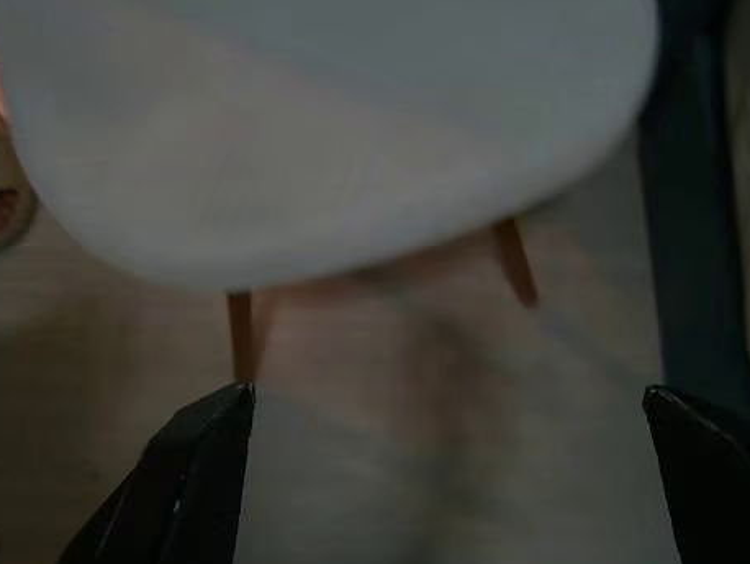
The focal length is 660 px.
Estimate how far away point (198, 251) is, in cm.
39.9
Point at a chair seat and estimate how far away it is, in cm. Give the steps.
Location: (316, 95)
Edge pixels: (10, 110), (639, 110)
Size in pixels = 639 - 10 = 629 px
True size ≈ 39.9 cm
Depth = focal length · true size / size in pixels = 660 · 39.9 / 629 = 41.9 cm
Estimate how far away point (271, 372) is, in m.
0.829
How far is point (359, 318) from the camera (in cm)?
84.5
